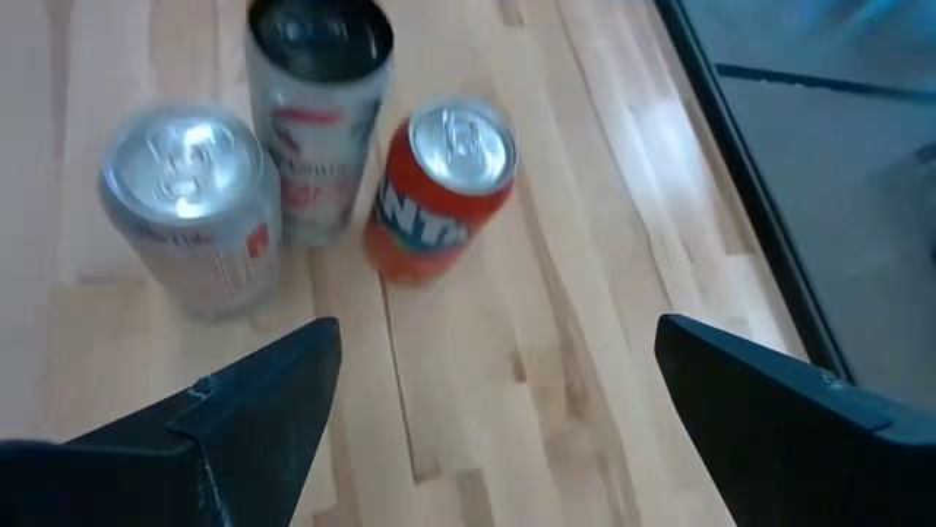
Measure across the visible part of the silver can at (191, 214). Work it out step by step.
Physical size: about 6.3 cm
Edge pixels: (138, 255), (267, 157)
Apparent size = sqrt((267 - 138)^2 + (255 - 157)^2) = 162 px
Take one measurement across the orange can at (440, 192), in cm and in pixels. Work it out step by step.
Physical size: about 5.8 cm
Edge pixels: (384, 177), (499, 208)
Apparent size = sqrt((499 - 384)^2 + (208 - 177)^2) = 119 px
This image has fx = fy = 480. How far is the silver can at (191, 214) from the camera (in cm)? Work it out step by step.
Distance = focal length * physical size / apparent size = 480 * 6.3 / 162 = 18.7 cm
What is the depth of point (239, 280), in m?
0.219
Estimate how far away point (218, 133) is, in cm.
18.6
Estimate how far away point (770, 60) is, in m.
2.157
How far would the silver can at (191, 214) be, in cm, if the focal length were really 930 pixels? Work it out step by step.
Distance = focal length * physical size / apparent size = 930 * 6.3 / 162 = 36.2 cm
